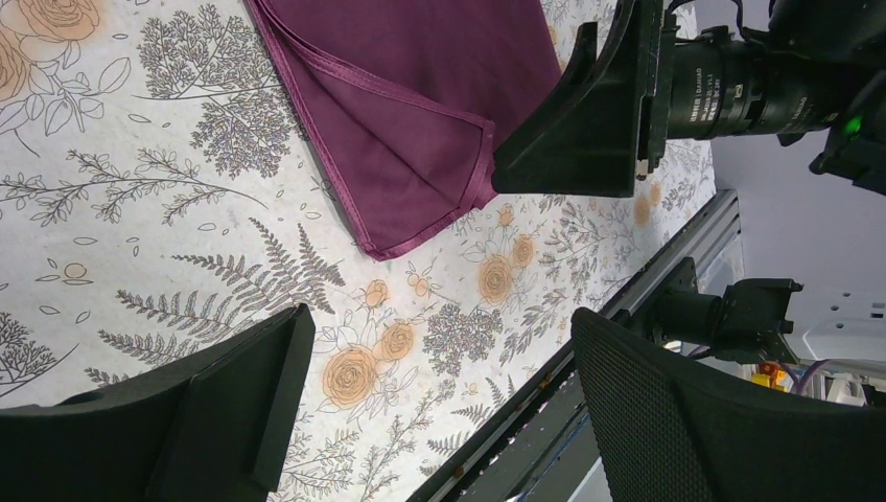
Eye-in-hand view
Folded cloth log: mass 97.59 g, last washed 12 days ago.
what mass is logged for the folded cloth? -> 97.59 g
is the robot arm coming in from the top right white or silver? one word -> Black
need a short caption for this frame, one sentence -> A robot arm reaches toward a maroon cloth lying on a floral-patterned surface.
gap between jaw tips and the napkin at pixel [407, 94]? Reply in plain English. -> About 209 mm straight-line.
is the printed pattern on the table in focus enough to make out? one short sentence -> Yes, the fine outlines of the leaves and flowers are clear.
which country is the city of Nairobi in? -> Kenya
